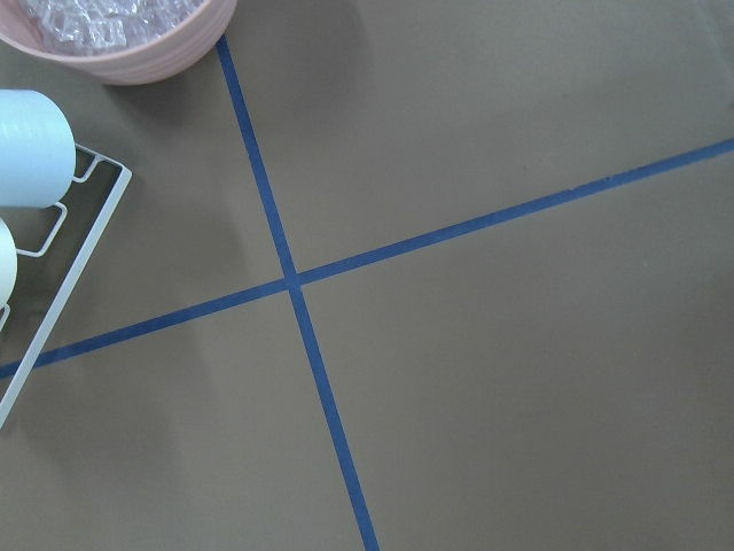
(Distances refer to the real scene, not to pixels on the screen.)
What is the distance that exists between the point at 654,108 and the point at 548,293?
0.587 feet

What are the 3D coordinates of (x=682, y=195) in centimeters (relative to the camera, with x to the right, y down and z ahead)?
(25.2, -6.6, 42.5)

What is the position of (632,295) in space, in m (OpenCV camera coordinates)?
(0.205, 0.013, 0.414)

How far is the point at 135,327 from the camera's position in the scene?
0.412 m

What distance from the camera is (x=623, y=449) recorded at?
39.7cm

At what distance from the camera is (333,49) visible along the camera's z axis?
44.5 centimetres

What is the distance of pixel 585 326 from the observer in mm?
410

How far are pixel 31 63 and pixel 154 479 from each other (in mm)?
356

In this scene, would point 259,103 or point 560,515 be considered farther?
point 259,103

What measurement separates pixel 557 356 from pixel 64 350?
0.378 m

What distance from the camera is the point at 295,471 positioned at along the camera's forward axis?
396mm

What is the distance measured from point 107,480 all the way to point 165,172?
0.788ft

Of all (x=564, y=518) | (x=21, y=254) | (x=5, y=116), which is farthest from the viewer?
(x=21, y=254)

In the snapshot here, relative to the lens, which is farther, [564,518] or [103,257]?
[103,257]

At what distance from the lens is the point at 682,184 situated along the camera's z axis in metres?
0.426

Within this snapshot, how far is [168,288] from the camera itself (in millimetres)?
417

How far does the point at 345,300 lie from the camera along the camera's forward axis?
1.360ft

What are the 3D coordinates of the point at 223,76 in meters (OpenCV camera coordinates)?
(-0.120, -0.168, 0.443)

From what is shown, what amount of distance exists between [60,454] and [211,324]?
0.482ft

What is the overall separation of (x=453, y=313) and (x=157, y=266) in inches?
9.23

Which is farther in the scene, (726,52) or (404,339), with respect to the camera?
(726,52)

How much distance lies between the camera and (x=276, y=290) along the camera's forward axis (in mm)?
416

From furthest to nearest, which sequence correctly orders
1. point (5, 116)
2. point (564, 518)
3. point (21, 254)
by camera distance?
point (21, 254) → point (564, 518) → point (5, 116)
